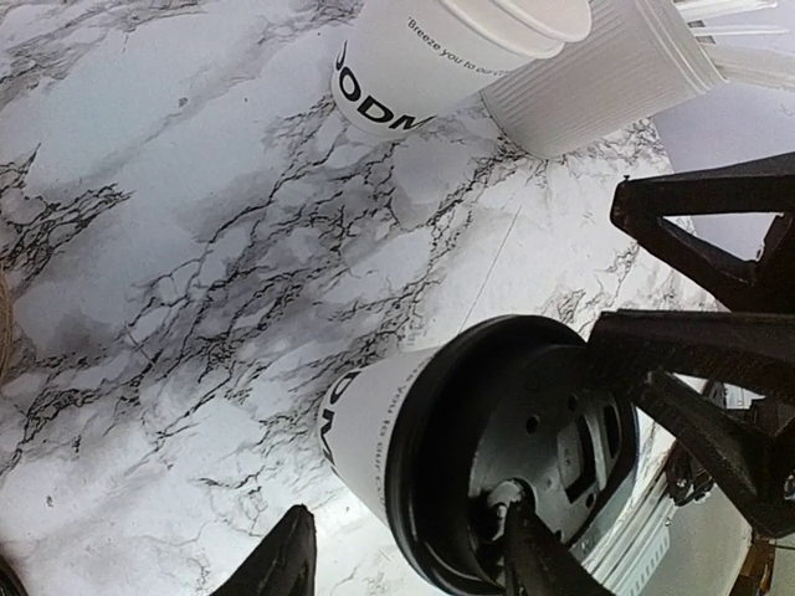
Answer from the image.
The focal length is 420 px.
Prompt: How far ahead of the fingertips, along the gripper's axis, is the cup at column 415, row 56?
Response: Approx. 4.8 in.

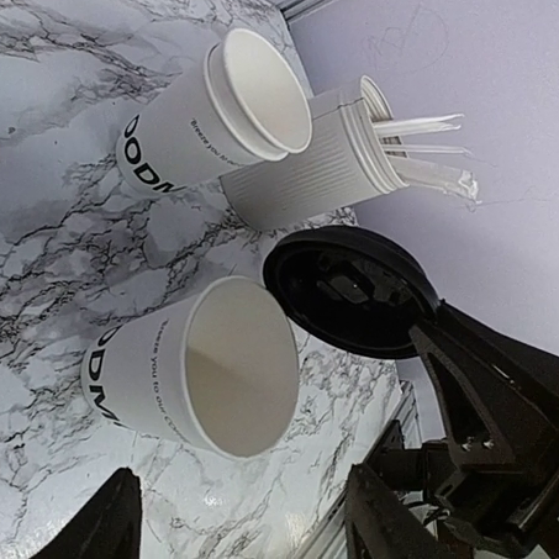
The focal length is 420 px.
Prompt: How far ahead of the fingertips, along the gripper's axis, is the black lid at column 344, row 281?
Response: Approx. 4.8 in.

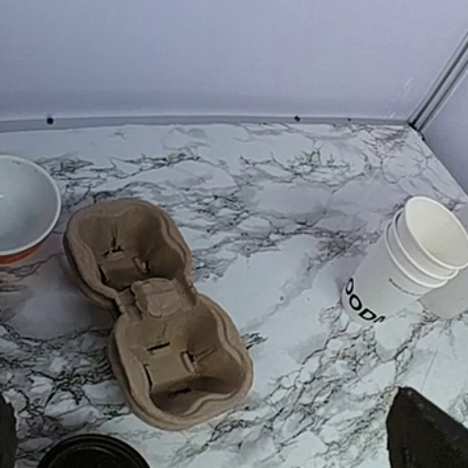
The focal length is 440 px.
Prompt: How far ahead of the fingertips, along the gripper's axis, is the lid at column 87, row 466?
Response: Approx. 4.2 in.

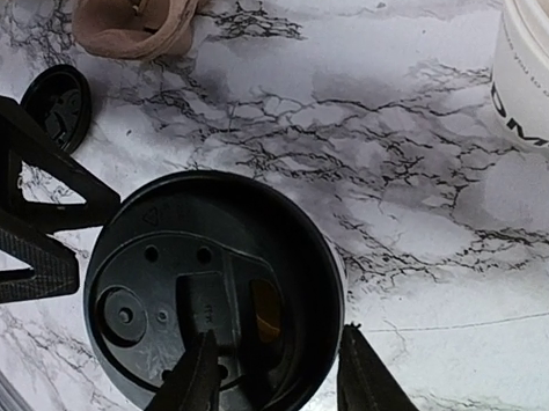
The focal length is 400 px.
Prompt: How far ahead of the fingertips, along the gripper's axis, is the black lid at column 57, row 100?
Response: Approx. 9.7 in.

